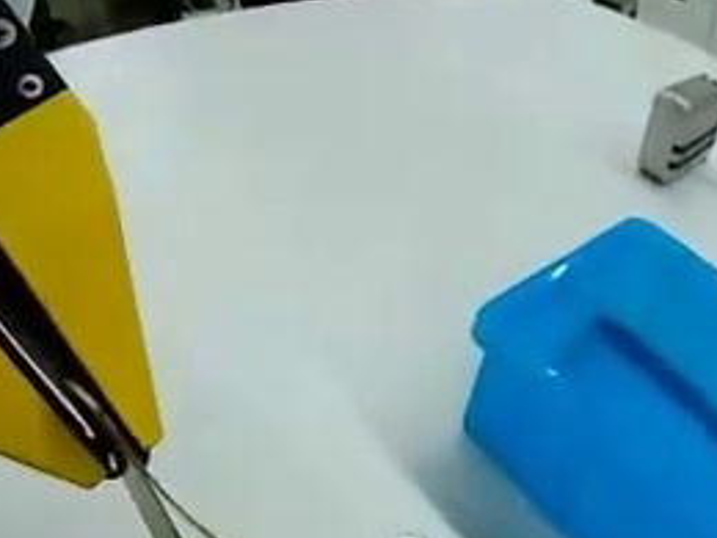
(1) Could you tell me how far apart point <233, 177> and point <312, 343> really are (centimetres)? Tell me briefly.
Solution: 14.3 cm or so.
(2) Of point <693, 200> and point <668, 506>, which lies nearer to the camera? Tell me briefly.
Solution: That would be point <668, 506>.
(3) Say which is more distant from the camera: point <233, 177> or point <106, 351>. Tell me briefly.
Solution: Point <233, 177> is more distant.
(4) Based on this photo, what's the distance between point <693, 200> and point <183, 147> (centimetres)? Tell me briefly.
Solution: Close to 36.4 cm.
